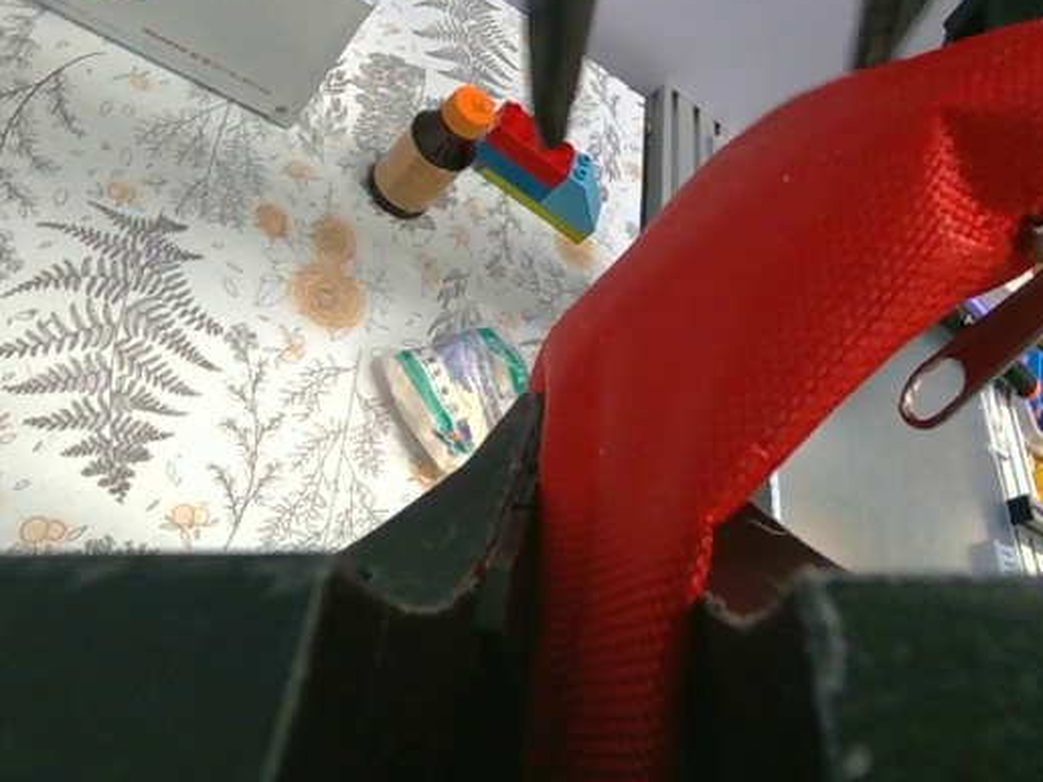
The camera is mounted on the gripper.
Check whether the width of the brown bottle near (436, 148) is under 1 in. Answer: no
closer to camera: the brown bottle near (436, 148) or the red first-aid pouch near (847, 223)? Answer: The red first-aid pouch is nearer.
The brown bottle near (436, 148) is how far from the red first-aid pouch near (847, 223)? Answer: ~0.484 m
